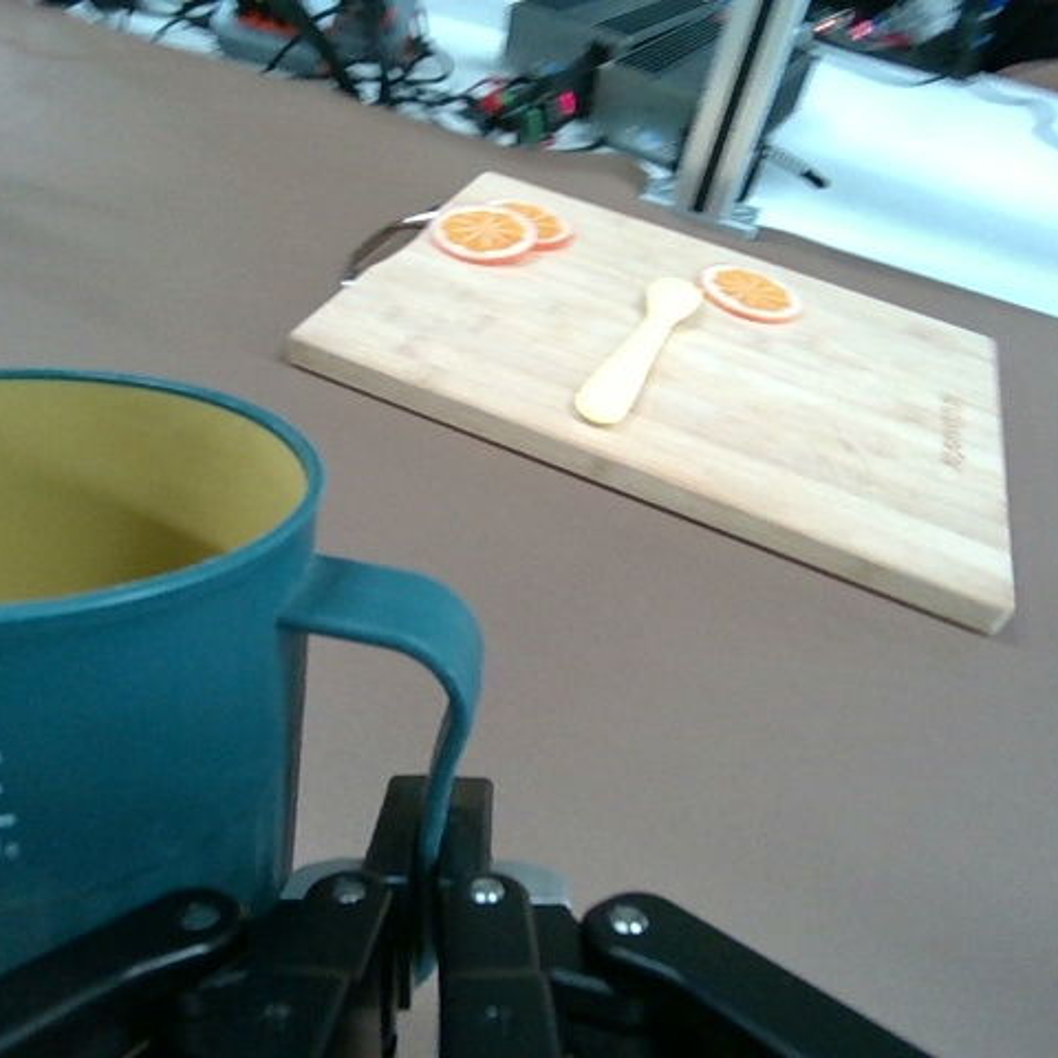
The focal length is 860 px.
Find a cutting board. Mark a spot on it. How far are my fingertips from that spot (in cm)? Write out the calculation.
Where the fingertips would meet: at (437, 861), depth ≈ 16.4 cm
Cutting board: at (834, 439), depth ≈ 39.8 cm
Forward = object depth - fingertip depth = 39.8 - 16.4 = 23.4 cm
Right of the fingertips ≈ 17.0 cm
Down from the fingertips ≈ -10.8 cm
Total distance = √(forward² + right² + down²) = √(23.4² + 17.0² + (-10.8)²) = 30.9 cm
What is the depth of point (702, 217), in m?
0.575
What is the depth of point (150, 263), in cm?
44.1
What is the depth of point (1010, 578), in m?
0.349
